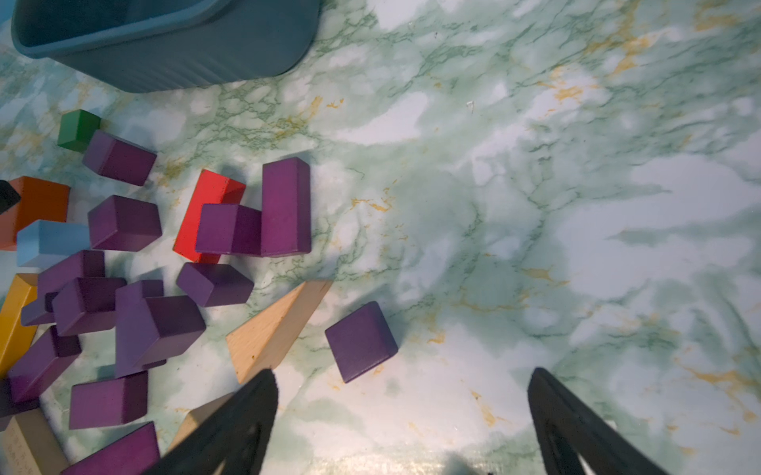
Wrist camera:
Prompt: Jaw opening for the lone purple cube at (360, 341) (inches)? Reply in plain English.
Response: The width across the lone purple cube at (360, 341) works out to 1.3 in.

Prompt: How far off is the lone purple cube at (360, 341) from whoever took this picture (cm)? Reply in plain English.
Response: In this image, the depth of the lone purple cube at (360, 341) is roughly 14.3 cm.

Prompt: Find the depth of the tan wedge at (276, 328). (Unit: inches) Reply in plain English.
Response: The tan wedge at (276, 328) has a depth from the camera of 5.6 in.

